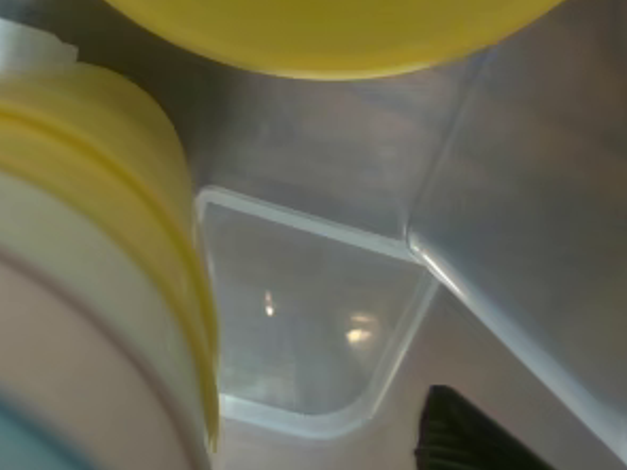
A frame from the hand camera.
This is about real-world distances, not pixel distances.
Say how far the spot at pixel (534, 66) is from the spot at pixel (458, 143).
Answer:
2.9 centimeters
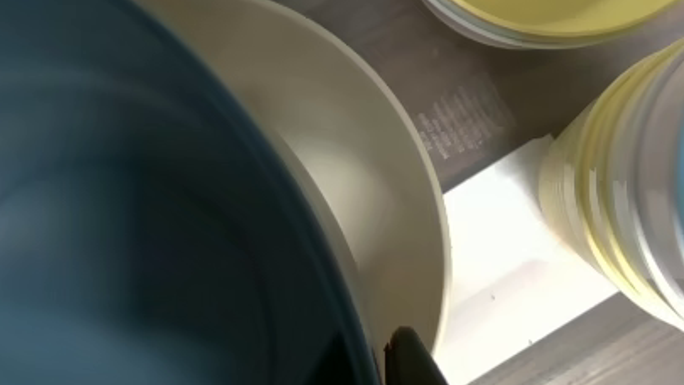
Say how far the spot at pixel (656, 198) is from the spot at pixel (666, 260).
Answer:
1.3 centimeters
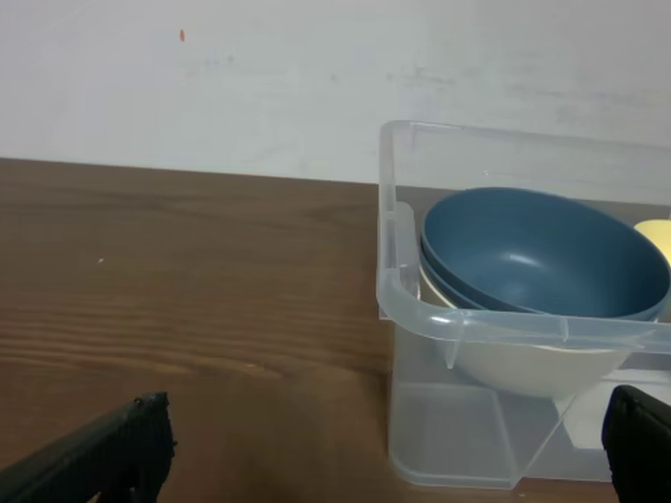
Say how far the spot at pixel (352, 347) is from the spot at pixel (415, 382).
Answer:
14.4 centimeters
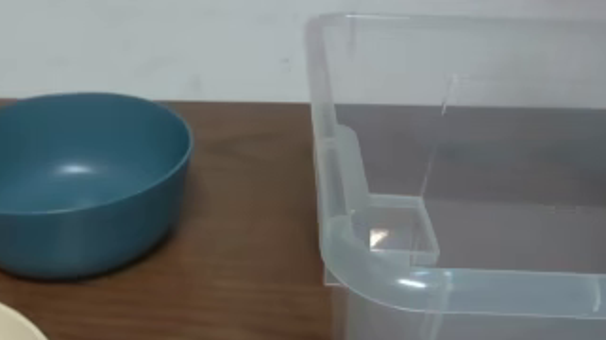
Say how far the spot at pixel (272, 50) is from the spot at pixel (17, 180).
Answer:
26.9 centimeters
